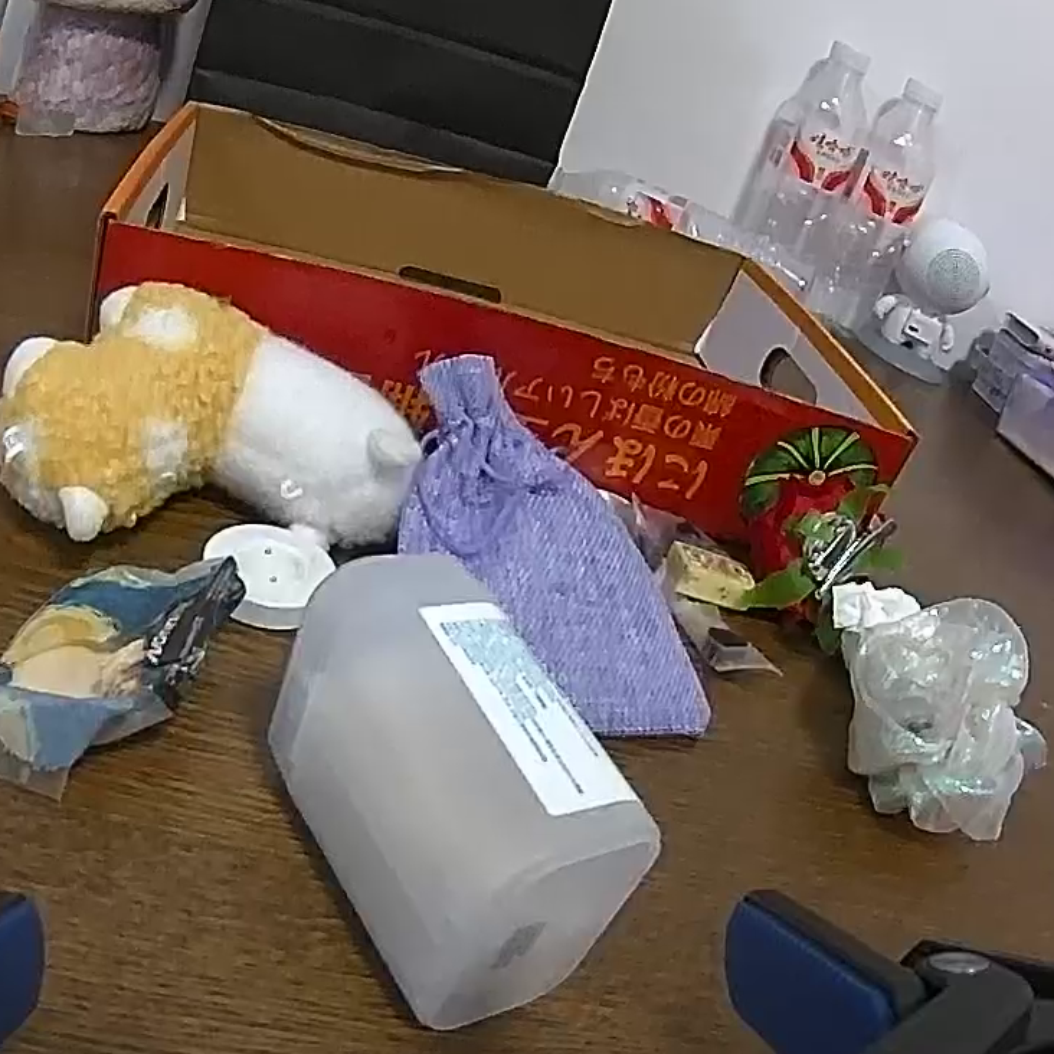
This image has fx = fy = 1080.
When the plush toy is dragged toward the photo's centre, which side of it trails, right or left?
left
Rotate the picture 270 degrees clockwise. Does the plush toy end up below or above the frosted plastic bottle @ [461, 788]?
below
If a portrait-mode effect kept the foreground crisp and blurred the background, which of the plush toy or the frosted plastic bottle @ [461, 788] would end up blurrier?
the plush toy
If you moved straight from the lens to each object at the same pace, which trip, to the frosted plastic bottle @ [461, 788] or the plush toy, would be slower?
the plush toy
In a NumPy image array indexed as img[row, col] with row 0 at the top, is the row index of the plush toy smaller than that of the frosted plastic bottle @ [461, 788]?
yes
